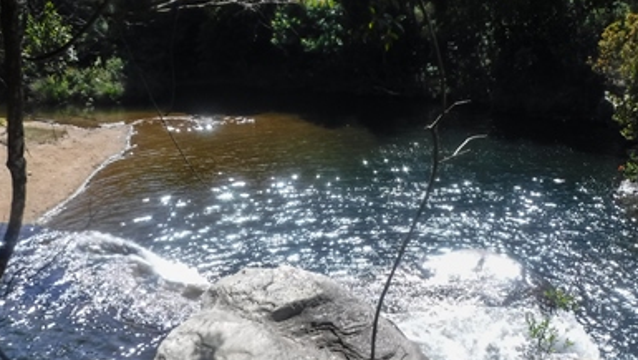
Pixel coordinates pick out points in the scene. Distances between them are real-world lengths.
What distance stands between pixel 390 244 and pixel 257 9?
26.3ft

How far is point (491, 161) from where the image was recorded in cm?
1648

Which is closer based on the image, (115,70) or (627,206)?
(627,206)

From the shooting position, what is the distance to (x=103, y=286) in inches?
415

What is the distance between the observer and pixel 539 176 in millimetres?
15580

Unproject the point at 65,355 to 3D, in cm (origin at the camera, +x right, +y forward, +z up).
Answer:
(-284, 895, -197)

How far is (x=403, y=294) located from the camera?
10.8 metres

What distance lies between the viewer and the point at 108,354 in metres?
9.01

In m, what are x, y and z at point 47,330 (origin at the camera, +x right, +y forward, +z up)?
(-3.24, 9.52, -1.80)

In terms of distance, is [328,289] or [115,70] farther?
[115,70]

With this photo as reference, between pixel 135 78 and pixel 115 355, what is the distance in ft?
47.2

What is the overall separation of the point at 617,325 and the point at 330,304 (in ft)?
14.2

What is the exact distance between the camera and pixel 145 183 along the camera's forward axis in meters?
15.5

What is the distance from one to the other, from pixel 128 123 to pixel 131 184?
17.1ft

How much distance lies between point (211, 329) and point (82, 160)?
35.6ft

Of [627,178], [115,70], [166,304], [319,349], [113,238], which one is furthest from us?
[115,70]

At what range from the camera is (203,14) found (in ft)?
78.7

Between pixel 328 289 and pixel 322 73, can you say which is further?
pixel 322 73

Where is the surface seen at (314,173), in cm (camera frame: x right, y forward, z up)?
(-10, 1600, 13)

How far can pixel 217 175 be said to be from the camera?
52.1ft

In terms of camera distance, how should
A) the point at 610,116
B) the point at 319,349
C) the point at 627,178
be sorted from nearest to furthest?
1. the point at 319,349
2. the point at 627,178
3. the point at 610,116

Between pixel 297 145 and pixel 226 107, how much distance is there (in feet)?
14.6

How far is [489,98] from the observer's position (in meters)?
21.0
